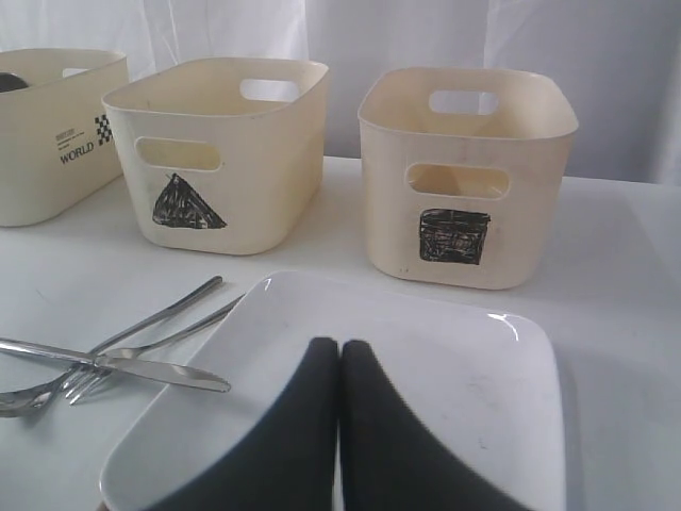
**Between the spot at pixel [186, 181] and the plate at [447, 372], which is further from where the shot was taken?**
spot at pixel [186, 181]

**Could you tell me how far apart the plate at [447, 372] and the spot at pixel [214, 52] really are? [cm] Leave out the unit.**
55.4

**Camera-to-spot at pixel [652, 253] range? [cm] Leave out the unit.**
49.8

